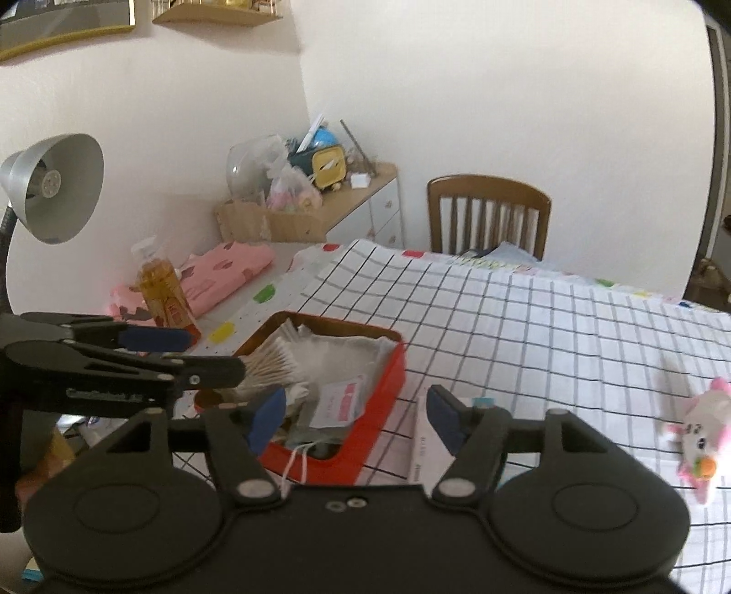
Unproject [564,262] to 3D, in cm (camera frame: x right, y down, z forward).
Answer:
(80.6, -19.2, 114.3)

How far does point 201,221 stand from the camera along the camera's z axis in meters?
0.862

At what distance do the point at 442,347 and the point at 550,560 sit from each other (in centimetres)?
42.1

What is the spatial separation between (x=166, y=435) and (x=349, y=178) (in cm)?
119.7

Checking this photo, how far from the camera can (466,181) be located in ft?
3.498

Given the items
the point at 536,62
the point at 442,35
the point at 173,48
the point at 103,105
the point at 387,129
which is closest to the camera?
the point at 103,105

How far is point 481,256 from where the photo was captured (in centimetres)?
107.2

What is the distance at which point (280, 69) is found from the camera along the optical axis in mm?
994

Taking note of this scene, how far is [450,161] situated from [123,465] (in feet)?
4.202

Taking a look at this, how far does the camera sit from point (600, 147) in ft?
2.781

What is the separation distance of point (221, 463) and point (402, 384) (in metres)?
0.343

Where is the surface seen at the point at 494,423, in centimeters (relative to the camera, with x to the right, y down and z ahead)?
(3.7, 3.0, 8.4)

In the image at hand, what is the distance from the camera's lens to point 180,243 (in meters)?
0.810

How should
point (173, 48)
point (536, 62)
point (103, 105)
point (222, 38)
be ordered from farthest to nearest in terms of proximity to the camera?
1. point (536, 62)
2. point (222, 38)
3. point (173, 48)
4. point (103, 105)

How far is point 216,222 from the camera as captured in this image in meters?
0.909

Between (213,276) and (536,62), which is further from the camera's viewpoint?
(536,62)

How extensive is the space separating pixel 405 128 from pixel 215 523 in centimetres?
130.5

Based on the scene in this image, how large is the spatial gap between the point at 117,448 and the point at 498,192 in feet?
3.862

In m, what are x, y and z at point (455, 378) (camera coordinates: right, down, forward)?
(0.118, 0.081, 0.397)

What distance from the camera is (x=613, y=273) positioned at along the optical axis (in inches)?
41.88

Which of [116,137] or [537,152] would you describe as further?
[537,152]

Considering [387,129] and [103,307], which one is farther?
[387,129]

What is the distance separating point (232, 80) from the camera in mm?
821
